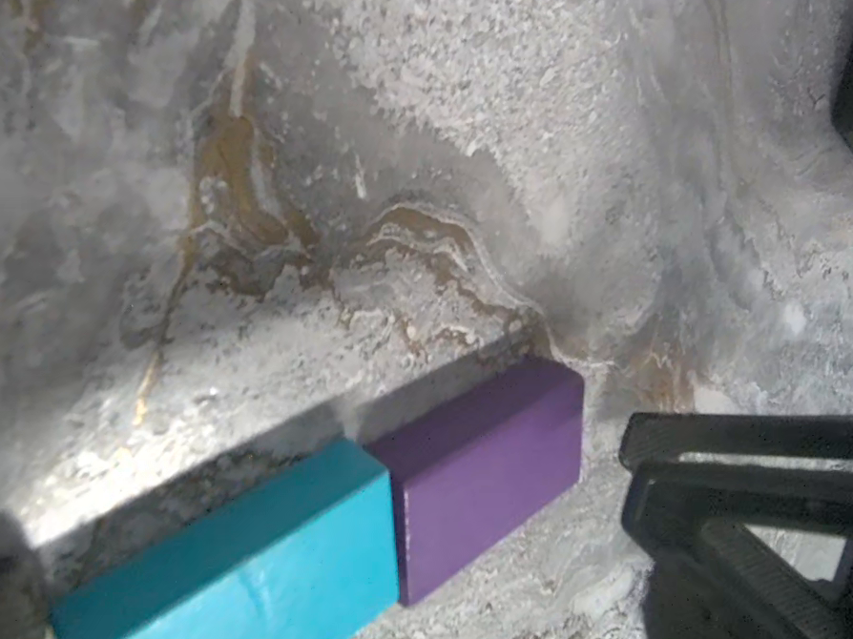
Between the teal block at pixel (x=195, y=631) and the purple block at pixel (x=481, y=461), which is nearer the lens? Tell me briefly. The teal block, it seems.
